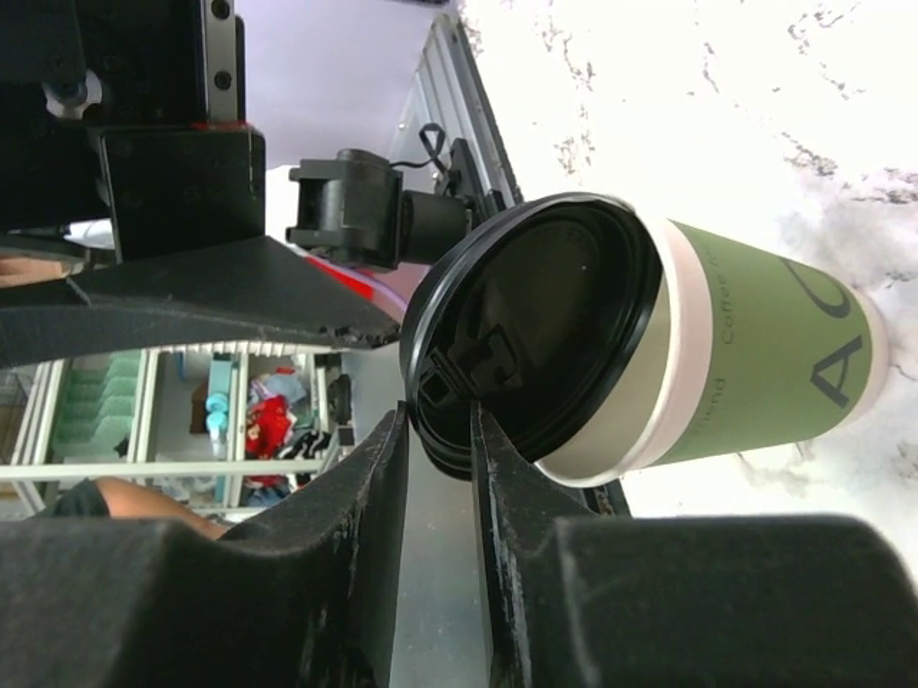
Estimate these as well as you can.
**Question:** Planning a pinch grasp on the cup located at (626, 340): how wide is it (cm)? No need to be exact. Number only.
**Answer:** 7

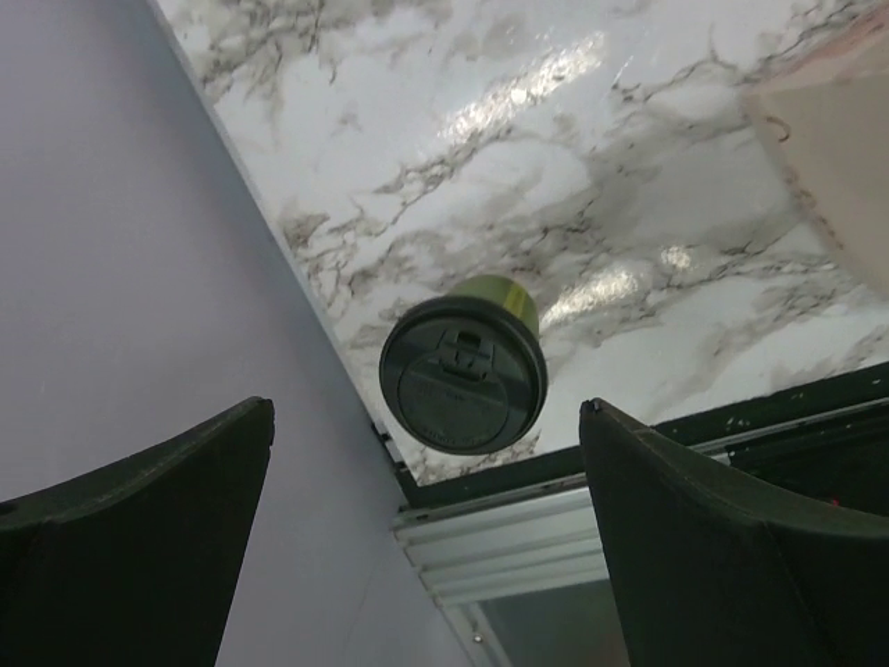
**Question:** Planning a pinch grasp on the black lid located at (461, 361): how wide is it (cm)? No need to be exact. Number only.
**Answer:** 9

